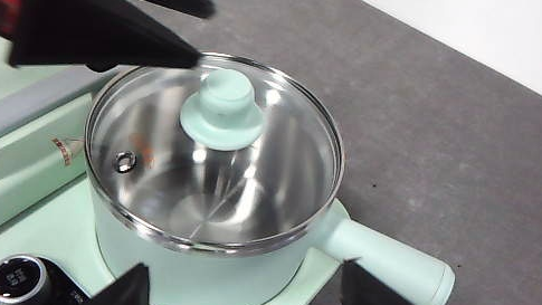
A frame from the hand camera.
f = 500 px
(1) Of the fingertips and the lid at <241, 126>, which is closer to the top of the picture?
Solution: the lid at <241, 126>
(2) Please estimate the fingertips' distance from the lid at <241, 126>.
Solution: 16.6 cm
